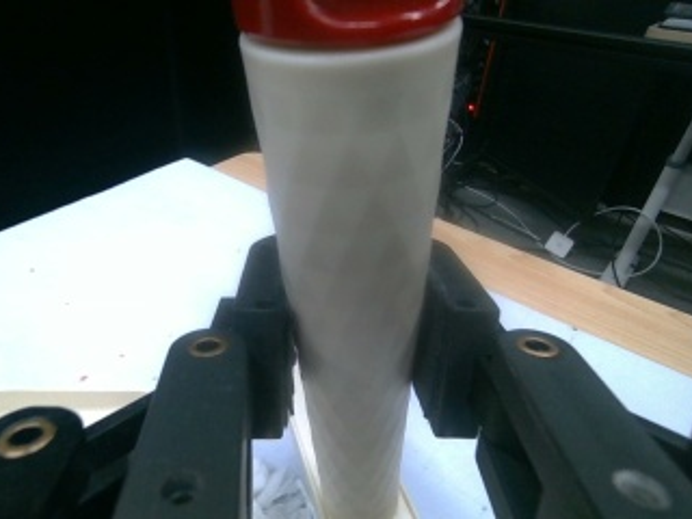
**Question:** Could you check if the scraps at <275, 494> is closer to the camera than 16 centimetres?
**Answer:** nope

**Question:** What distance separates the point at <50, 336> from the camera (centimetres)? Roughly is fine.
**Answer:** 28 centimetres

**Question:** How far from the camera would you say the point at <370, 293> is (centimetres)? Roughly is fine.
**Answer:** 7 centimetres

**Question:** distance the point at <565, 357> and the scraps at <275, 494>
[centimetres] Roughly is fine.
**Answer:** 18 centimetres

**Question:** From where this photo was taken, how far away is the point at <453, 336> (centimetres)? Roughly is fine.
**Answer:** 8 centimetres

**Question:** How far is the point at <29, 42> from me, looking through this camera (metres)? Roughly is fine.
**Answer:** 0.89 metres

